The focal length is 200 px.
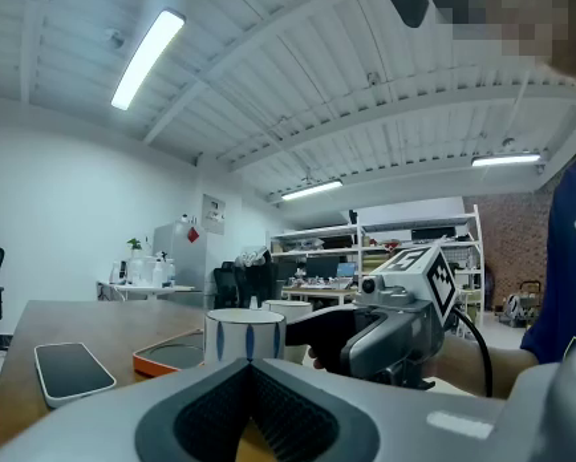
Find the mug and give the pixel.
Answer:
(247, 333)

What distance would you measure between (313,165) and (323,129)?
39.90 inches

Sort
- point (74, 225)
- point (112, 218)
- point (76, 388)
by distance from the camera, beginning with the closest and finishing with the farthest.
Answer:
point (76, 388)
point (74, 225)
point (112, 218)

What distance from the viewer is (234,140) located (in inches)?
118.60

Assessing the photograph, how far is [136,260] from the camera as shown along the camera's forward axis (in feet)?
4.612

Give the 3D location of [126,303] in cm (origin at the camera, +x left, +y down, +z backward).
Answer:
(66.2, 28.5, -62.0)

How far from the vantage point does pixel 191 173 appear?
10.090 feet

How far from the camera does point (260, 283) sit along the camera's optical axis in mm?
2122

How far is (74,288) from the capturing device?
1.348 m

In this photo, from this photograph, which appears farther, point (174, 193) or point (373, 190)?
point (373, 190)

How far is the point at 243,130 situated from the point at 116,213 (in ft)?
6.946

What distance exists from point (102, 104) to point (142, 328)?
3.006 metres

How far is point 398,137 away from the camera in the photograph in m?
2.939

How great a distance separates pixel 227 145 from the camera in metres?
3.126

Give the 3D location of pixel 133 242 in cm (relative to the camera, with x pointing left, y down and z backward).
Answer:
(147.8, 6.2, -157.5)

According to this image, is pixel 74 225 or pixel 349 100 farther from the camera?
pixel 349 100

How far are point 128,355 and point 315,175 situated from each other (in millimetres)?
4168

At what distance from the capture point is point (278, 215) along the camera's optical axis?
15.687 feet
